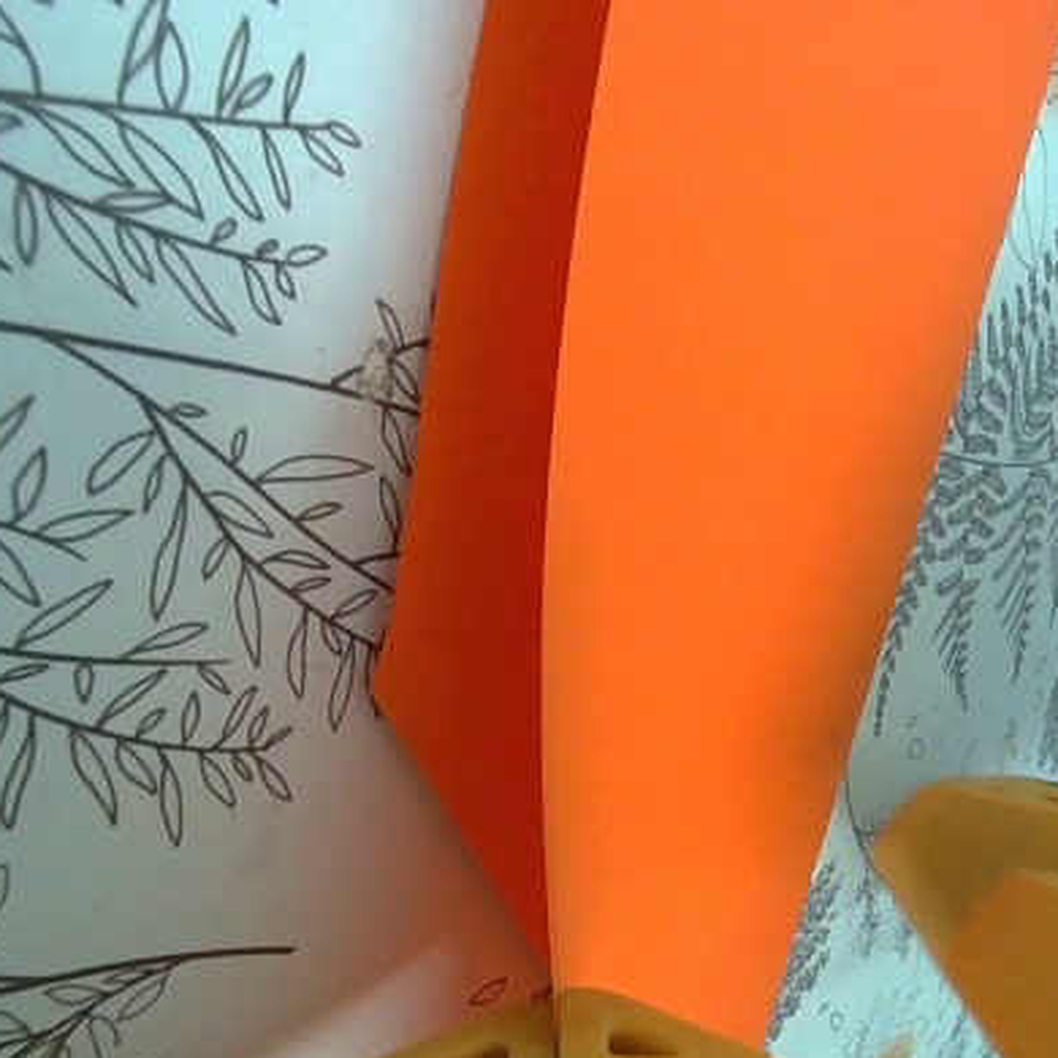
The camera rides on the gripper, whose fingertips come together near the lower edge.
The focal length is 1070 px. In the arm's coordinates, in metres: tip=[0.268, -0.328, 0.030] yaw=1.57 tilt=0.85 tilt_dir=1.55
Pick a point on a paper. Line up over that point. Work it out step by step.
Paper: pixel (739, 489)
Where the gripper would land: (408, 951)
Error right in the image ≈ 0.052 m
Error up in the image ≈ 0.035 m
Image right, in the arm's axes = (cos(yaw), sin(yaw)) = (cos(1.57), sin(1.57)) = (0.001, 1.000)
Image up, in the arm's axes = (-sin(yaw), cos(yaw)) = (-1.000, 0.001)
Move = error right × image right + error up × image up = 0.052 × (0.001, 1.000) + 0.035 × (-1.000, 0.001) = (-0.035, 0.052) m
New position = tip + move = (0.268, -0.328) + (-0.035, 0.052) = (0.233, -0.276) m
Length of the move = √((-0.035)² + 0.052²) = 0.063 m
Already lined up (within 0.02 m)? 0.063 ≥ 0.02, so no
